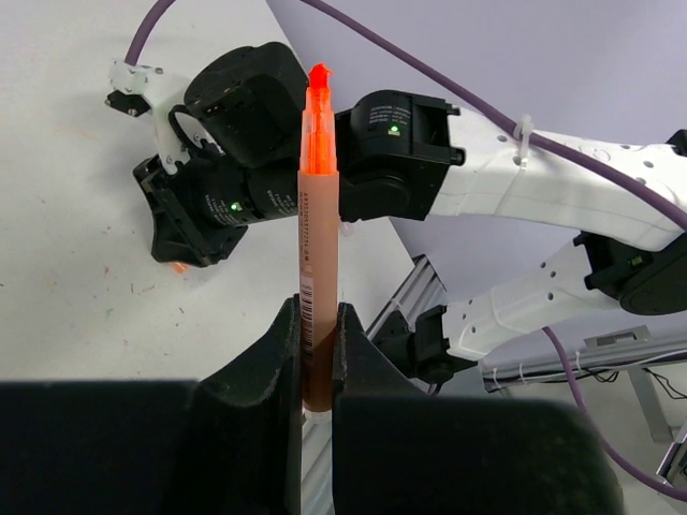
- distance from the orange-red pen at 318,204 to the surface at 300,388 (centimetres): 5.2
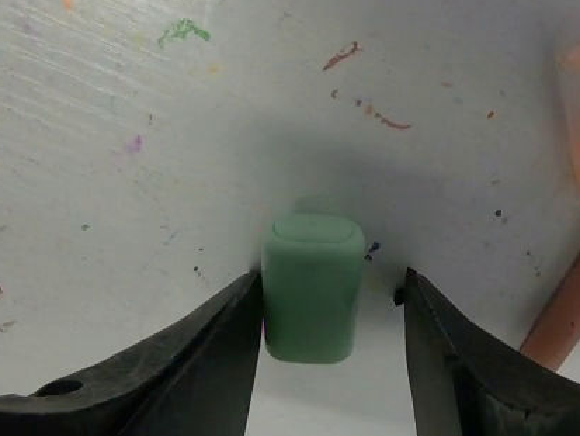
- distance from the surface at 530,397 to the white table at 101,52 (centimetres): 10.2
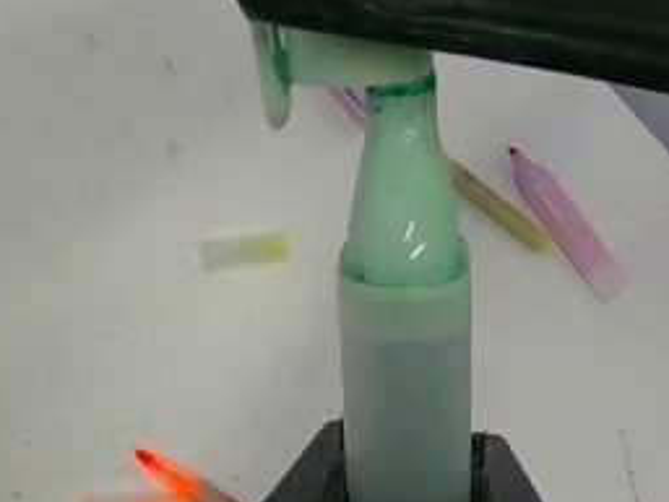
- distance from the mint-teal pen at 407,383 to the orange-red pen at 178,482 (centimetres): 30.7
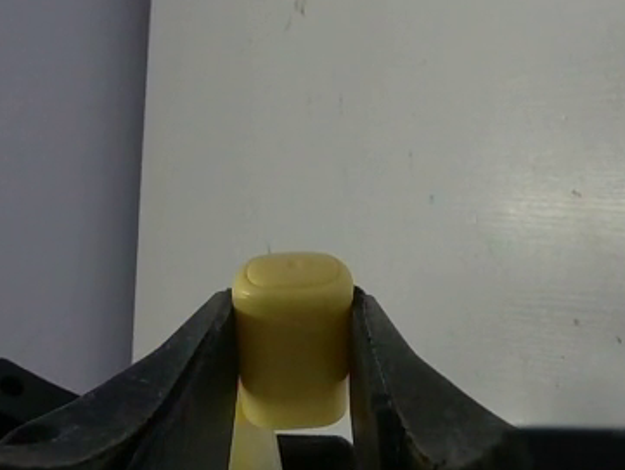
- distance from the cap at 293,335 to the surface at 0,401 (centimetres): 11.9
